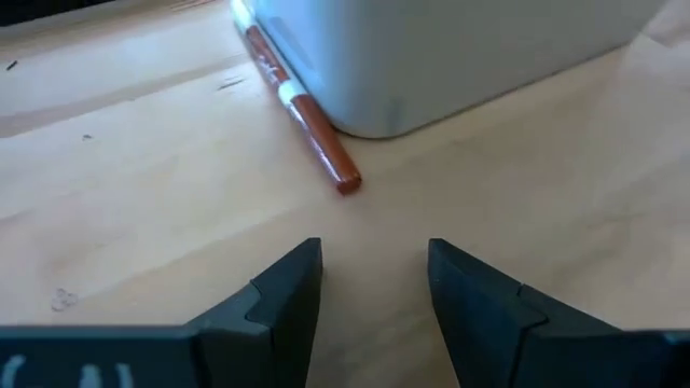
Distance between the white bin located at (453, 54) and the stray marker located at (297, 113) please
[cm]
5.8 centimeters.
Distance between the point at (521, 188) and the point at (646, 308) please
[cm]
4.7 centimeters.
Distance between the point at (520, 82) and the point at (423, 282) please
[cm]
9.2 centimeters.
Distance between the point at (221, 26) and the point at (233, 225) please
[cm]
11.5 centimeters.
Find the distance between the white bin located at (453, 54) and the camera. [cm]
10.7 centimeters.
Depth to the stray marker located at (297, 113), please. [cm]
13.0 centimeters.
